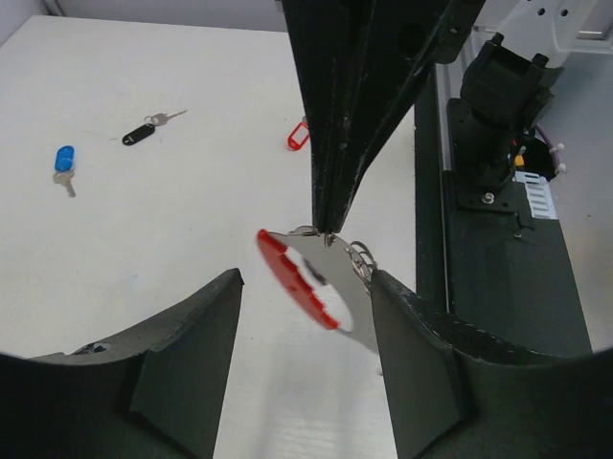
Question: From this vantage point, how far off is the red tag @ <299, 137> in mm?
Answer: 508 mm

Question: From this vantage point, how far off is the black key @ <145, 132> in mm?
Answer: 518 mm

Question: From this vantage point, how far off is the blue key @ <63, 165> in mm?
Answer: 486 mm

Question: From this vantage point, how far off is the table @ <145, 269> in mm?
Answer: 408 mm

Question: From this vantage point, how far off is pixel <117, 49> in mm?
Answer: 631 mm

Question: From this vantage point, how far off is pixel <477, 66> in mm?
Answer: 385 mm

